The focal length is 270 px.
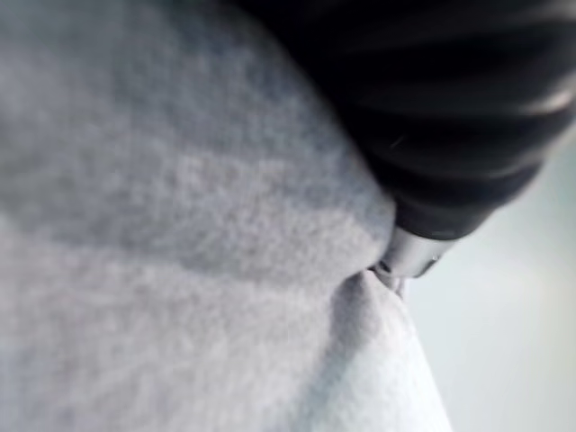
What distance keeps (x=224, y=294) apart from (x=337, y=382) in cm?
4.2

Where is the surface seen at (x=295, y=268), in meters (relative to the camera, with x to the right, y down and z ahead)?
(0.000, 0.011, 0.070)

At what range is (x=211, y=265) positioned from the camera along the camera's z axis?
0.06 m

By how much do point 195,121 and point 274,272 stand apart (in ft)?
0.12

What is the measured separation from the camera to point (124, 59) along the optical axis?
4.8 centimetres

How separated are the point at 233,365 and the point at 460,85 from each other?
0.240ft

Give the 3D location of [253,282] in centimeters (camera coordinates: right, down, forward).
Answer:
(-1.0, 1.4, 6.6)

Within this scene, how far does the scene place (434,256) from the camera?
0.281 ft

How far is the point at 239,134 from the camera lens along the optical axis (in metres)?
0.06

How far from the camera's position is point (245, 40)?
0.06m

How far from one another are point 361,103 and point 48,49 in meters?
0.06

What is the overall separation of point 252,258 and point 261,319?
1.6cm

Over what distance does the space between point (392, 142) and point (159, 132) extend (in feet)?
0.16

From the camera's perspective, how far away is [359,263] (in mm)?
78

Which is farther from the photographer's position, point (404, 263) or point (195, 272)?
point (404, 263)

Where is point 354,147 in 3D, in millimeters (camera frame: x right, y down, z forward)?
(14, -19, 68)

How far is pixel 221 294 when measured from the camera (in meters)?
0.06

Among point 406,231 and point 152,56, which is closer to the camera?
point 152,56

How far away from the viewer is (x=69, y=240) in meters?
0.05

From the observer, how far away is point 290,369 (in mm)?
71

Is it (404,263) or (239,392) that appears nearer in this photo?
(239,392)
